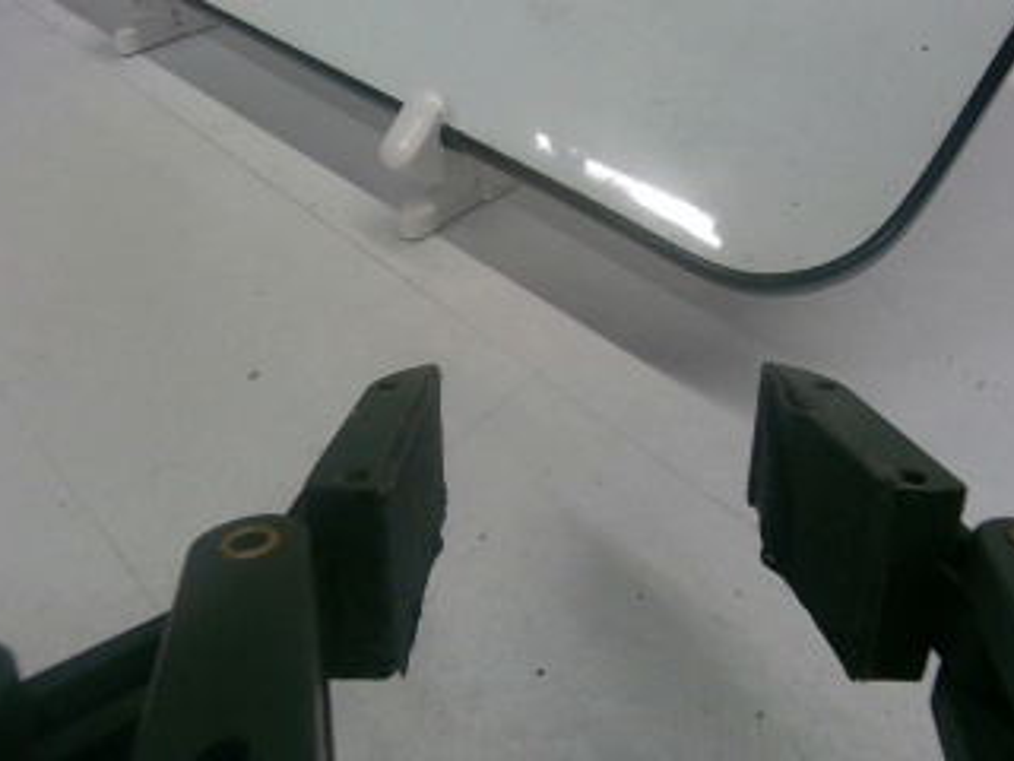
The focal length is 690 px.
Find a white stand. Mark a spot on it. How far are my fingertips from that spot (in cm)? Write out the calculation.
Where the fingertips would meet: at (592, 420), depth ≈ 11.2 cm
White stand: at (467, 182), depth ≈ 19.8 cm
Forward = object depth - fingertip depth = 19.8 - 11.2 = 8.6 cm
Right of the fingertips ≈ -2.9 cm
Down from the fingertips ≈ -6.3 cm
Distance = sqrt(forward^2 + right^2 + down^2) = sqrt(8.6^2 + (-2.9)^2 + (-6.3)^2) = 11.0 cm
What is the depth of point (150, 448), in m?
0.16
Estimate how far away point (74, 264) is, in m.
0.19
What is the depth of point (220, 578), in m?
0.06
